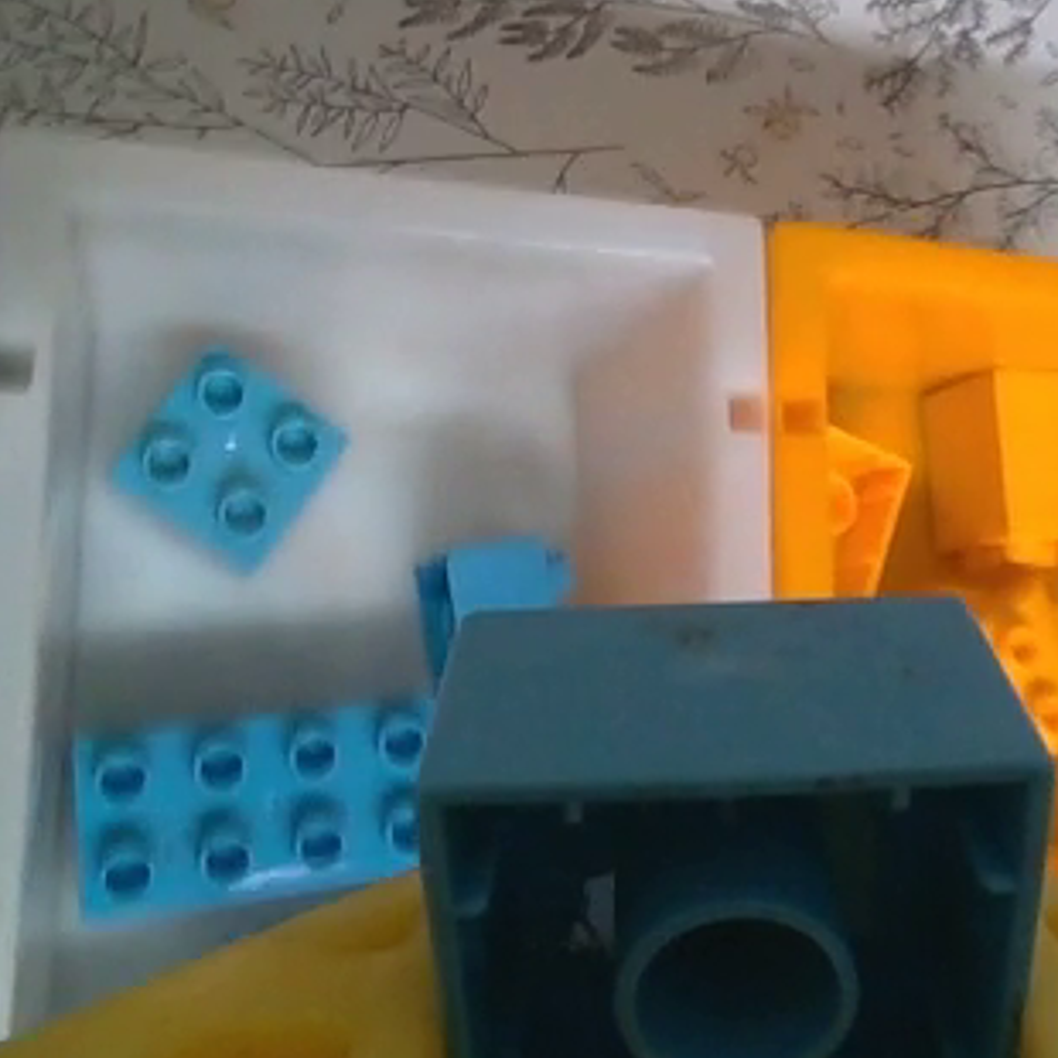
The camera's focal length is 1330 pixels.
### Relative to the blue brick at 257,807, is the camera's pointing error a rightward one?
Yes

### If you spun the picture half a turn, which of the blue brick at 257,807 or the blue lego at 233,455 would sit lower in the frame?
The blue lego

